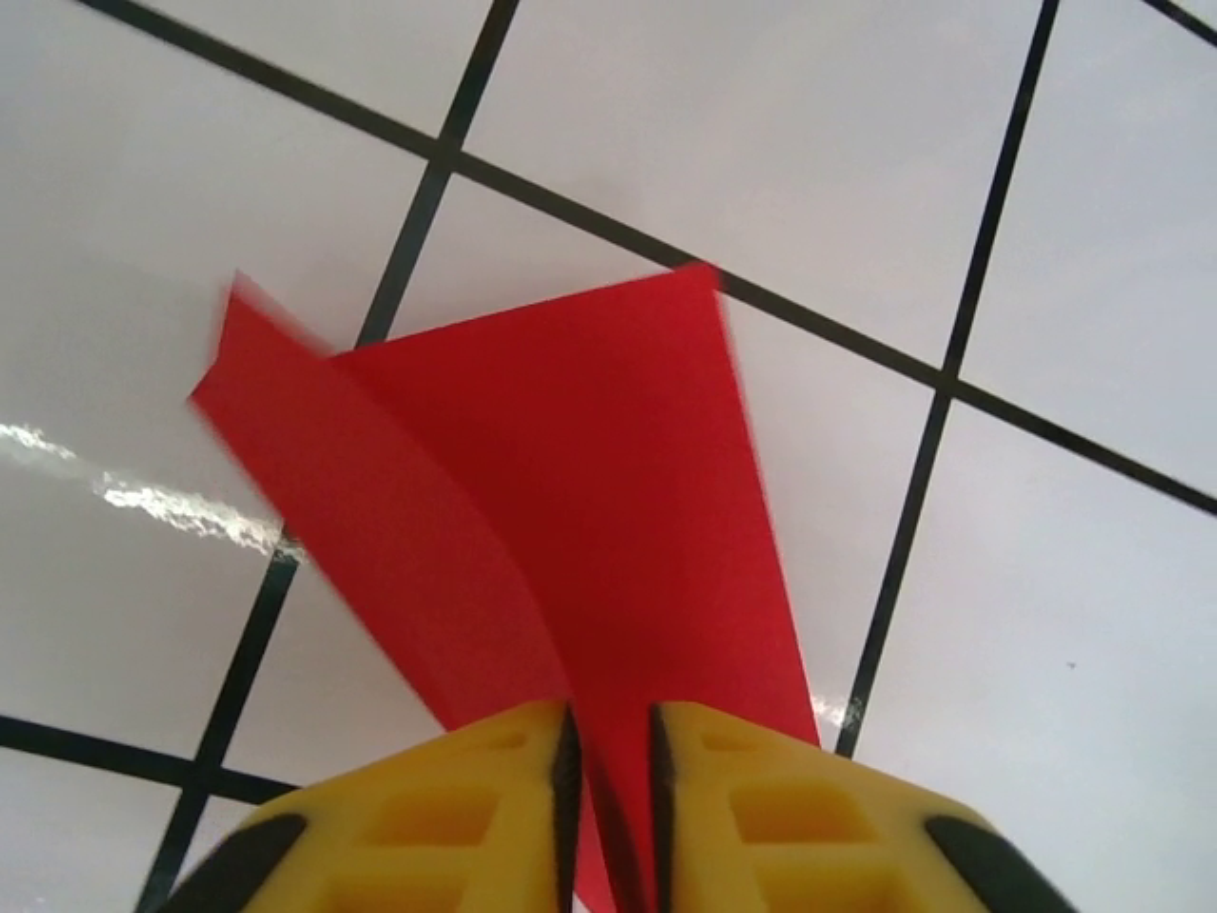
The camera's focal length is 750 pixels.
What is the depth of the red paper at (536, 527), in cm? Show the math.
Real size ≈ 7.2 cm
Edges: (382, 645), (735, 378)
Size in the image = √((735 - 382)² + (645 - 378)²) = 443 px
Distance from the camera = focal length · real size / size in the image = 750 · 7.2 / 443 = 12.2 cm
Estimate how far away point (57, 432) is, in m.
0.103
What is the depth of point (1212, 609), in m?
0.158
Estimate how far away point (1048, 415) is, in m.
0.149
